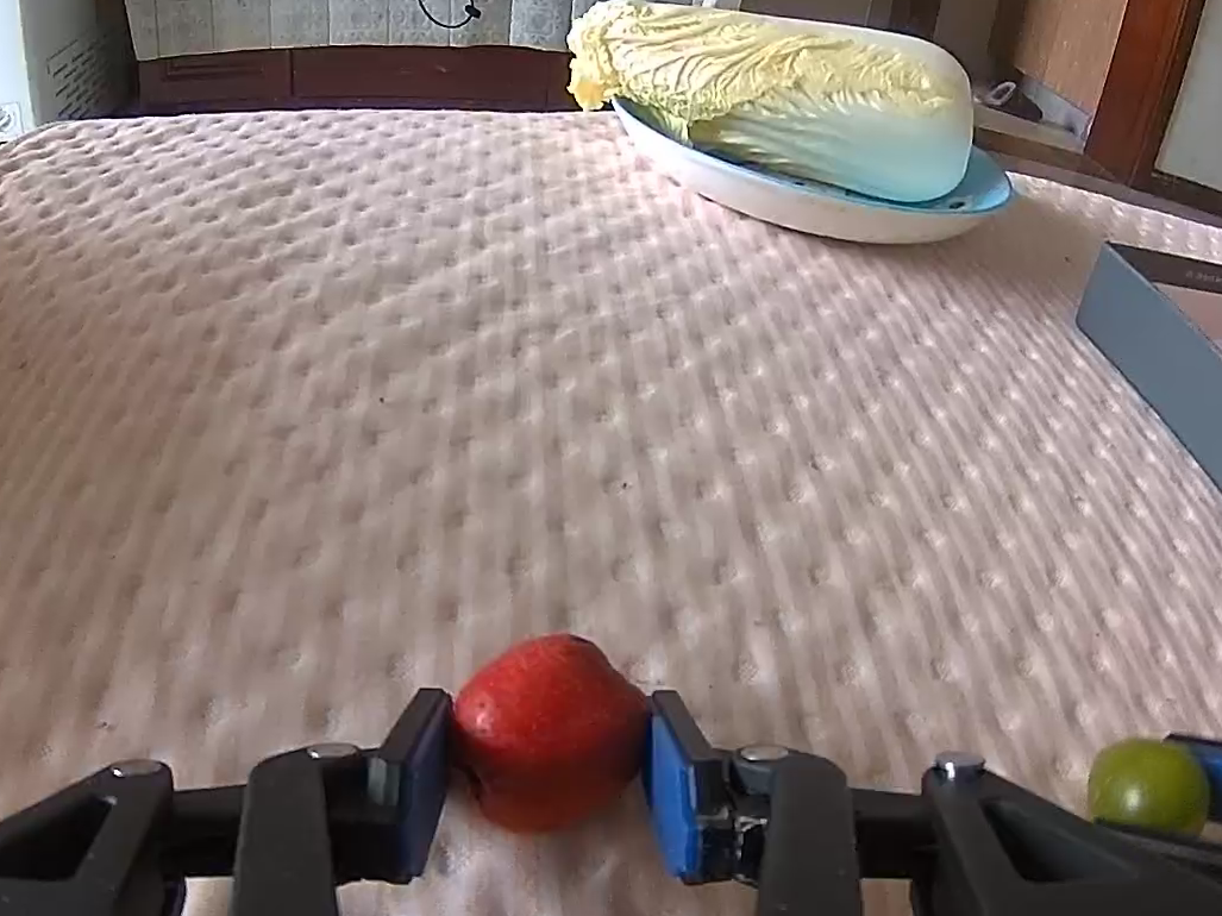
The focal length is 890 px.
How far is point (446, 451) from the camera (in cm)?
23.8
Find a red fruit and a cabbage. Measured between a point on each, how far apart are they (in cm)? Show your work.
Red fruit: pixel (546, 750), depth ≈ 13.4 cm
Cabbage: pixel (778, 93), depth ≈ 36.0 cm
Difference in the image plane ≈ 24.6 cm
Depth difference = 36.0 − 13.4 = 22.6 cm
Straight-line distance = √(difference in the image plane² + depth difference²) = √(24.6² + 22.6²) = 33.4 cm
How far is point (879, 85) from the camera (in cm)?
34.9
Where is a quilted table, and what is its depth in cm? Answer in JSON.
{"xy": [433, 378], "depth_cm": 26.1}
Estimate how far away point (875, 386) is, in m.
0.283
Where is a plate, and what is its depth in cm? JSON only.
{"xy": [802, 200], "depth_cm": 33.2}
